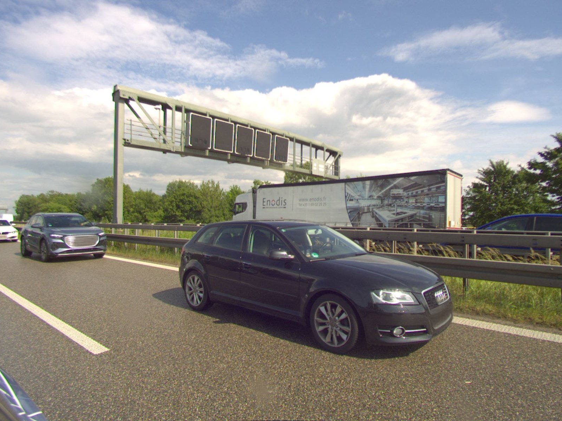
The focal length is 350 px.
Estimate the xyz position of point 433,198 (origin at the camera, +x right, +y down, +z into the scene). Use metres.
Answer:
(7.66, -0.60, 17.50)

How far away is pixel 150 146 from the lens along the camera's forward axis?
1869 cm

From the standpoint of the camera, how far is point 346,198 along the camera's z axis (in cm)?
2096

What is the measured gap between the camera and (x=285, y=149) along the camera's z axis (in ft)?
84.4

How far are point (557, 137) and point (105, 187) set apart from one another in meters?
81.5

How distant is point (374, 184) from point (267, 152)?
8184 mm

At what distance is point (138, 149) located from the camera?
18945 mm

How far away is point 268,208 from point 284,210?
167cm

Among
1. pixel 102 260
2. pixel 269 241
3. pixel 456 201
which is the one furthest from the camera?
pixel 456 201

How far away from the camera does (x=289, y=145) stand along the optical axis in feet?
85.2

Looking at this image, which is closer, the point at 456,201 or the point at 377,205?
the point at 456,201

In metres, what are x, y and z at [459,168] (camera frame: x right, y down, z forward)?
(8.56, -1.98, 16.74)

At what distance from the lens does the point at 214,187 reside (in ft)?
181

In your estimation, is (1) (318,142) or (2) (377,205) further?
(1) (318,142)

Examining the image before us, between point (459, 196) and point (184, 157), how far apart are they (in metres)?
15.5

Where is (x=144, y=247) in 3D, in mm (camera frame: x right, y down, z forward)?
(-5628, 1477, 14521)

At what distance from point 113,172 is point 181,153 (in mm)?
3950

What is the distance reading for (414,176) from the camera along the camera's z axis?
18181mm

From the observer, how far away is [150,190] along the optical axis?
70.3m

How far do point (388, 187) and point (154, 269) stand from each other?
13.6m

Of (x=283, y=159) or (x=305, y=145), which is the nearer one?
(x=283, y=159)

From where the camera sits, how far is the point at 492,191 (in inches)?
621

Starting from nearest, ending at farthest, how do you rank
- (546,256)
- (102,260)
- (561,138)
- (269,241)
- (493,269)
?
(269,241)
(493,269)
(546,256)
(102,260)
(561,138)
